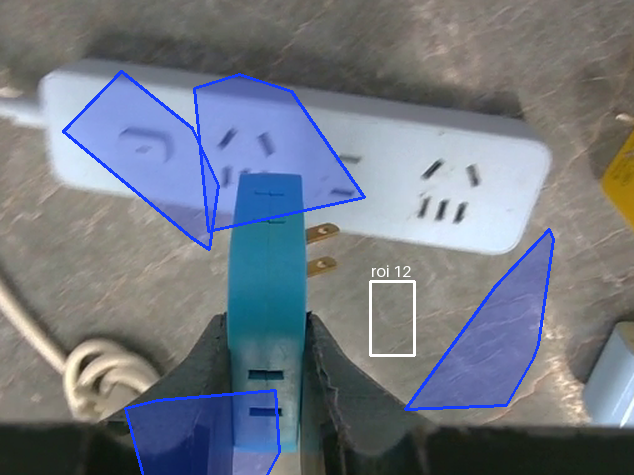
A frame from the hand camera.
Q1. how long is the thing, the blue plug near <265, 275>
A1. 0.07 metres

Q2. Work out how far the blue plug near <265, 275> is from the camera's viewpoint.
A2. 0.11 metres

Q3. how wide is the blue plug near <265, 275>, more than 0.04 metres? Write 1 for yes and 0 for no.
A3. 0

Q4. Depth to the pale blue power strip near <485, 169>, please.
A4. 0.18 metres

